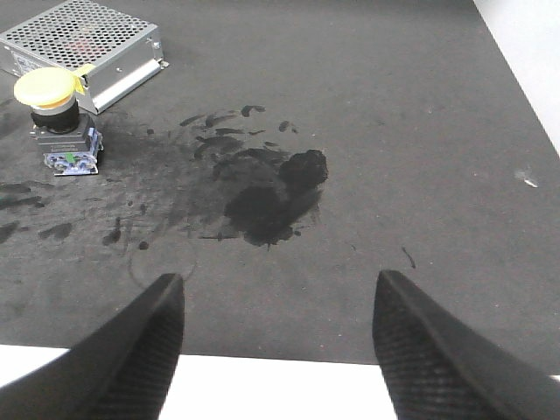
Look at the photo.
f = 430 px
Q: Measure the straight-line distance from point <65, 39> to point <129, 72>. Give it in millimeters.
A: Looks like 62 mm.
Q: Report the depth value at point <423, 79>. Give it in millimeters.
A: 442 mm, roughly.
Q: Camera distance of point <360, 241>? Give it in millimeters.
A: Close to 309 mm.
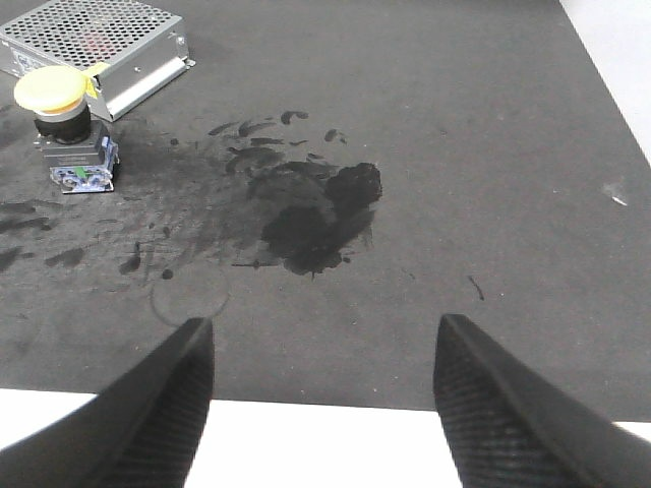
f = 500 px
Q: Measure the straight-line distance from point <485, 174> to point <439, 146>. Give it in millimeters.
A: Looks like 41 mm.
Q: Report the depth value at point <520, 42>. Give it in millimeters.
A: 477 mm, roughly.
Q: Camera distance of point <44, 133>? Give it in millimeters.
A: Close to 304 mm.
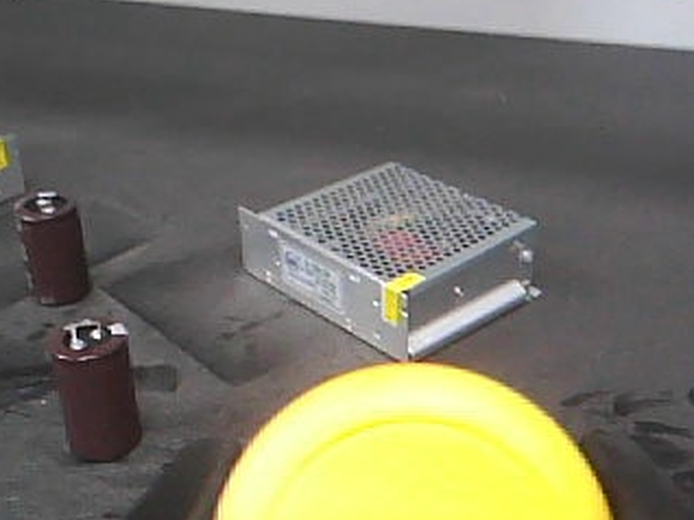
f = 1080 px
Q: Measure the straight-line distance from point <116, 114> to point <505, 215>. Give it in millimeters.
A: Looks like 366 mm.
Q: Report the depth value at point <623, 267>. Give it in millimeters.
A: 579 mm, roughly.
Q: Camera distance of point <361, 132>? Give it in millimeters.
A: Close to 761 mm.
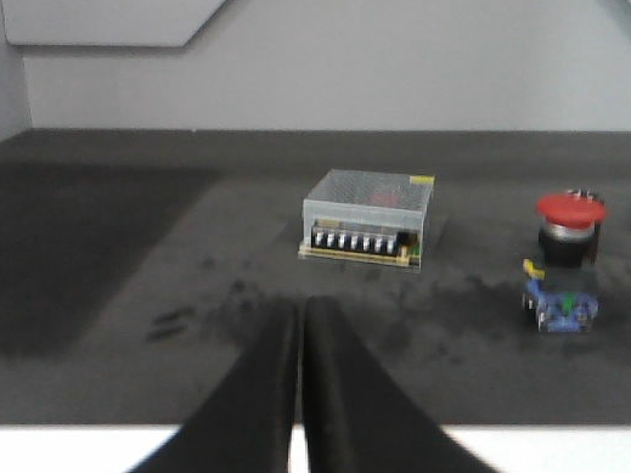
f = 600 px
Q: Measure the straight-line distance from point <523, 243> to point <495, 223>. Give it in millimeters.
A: Looks like 50 mm.
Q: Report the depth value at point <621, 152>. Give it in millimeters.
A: 830 mm, roughly.
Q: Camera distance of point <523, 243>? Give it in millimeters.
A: Close to 517 mm.
